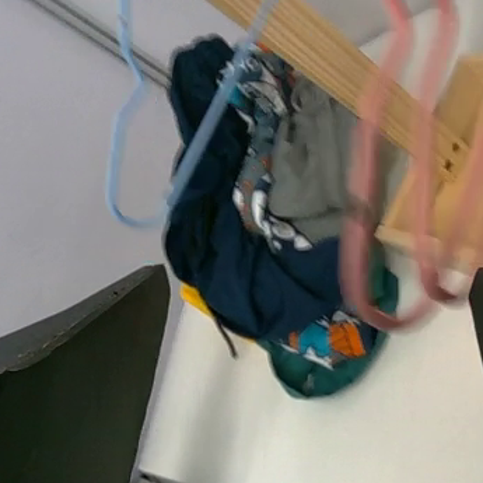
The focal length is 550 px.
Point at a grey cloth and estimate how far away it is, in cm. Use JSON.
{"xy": [310, 156], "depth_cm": 67.7}
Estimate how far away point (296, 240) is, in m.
0.649
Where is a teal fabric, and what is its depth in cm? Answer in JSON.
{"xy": [304, 378], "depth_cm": 68.1}
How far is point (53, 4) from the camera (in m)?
0.856
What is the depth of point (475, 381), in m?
0.540
